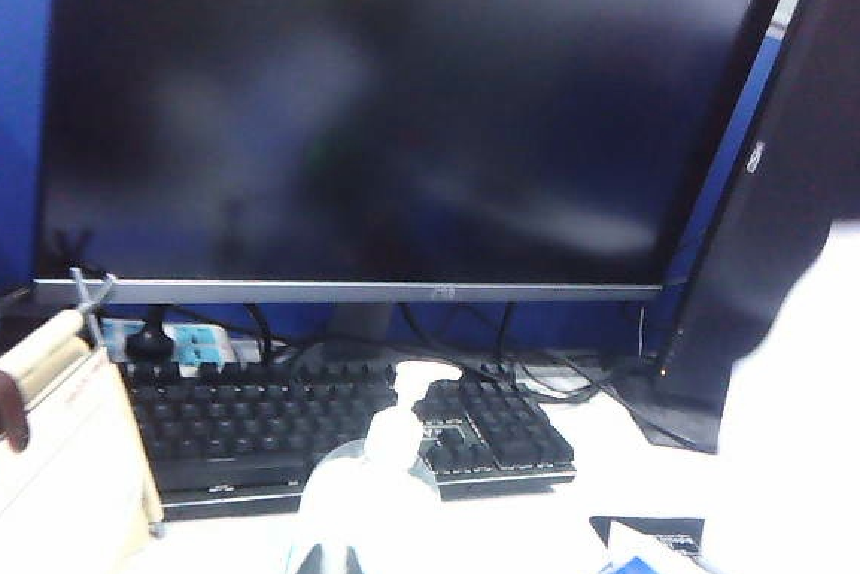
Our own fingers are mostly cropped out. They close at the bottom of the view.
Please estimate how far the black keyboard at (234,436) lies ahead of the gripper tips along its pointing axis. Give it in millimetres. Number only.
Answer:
310
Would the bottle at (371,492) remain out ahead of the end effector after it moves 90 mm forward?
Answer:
Yes
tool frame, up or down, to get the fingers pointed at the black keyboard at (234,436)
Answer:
down
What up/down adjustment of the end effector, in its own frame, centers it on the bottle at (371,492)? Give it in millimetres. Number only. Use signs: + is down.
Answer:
208
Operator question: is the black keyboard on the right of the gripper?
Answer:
No
